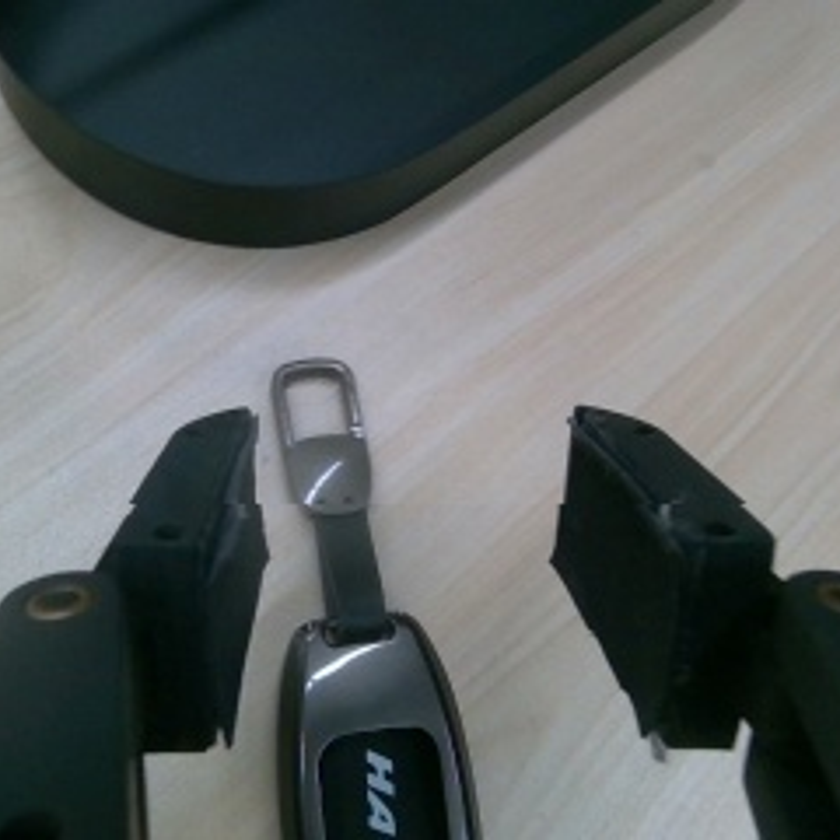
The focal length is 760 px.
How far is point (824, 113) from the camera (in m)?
0.257
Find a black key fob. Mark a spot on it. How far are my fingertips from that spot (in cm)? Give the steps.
Where the fingertips would meet: pixel (404, 470), depth ≈ 11.4 cm
Black key fob: pixel (372, 764), depth ≈ 15.6 cm
Forward = object depth - fingertip depth = 15.6 - 11.4 = 4.2 cm
Right of the fingertips ≈ -0.3 cm
Down from the fingertips ≈ 6.3 cm
Total distance = sqrt(forward^2 + right^2 + down^2) = sqrt(4.2^2 + (-0.3)^2 + 6.3^2) = 7.6 cm
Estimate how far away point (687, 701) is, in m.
0.077
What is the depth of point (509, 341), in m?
0.211
